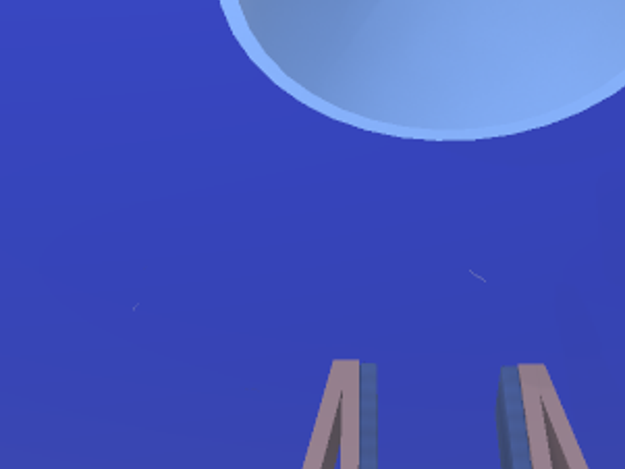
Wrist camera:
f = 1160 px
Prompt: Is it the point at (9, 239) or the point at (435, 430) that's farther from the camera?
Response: the point at (435, 430)

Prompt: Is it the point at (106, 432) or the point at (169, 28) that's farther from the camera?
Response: the point at (106, 432)

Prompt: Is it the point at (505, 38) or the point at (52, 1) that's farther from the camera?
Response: the point at (52, 1)

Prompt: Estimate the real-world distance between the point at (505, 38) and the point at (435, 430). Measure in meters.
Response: around 0.28 m

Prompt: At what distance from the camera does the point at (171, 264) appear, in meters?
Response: around 0.38 m

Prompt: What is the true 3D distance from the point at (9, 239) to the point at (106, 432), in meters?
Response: around 0.13 m

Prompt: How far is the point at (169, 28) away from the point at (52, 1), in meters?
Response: around 0.03 m

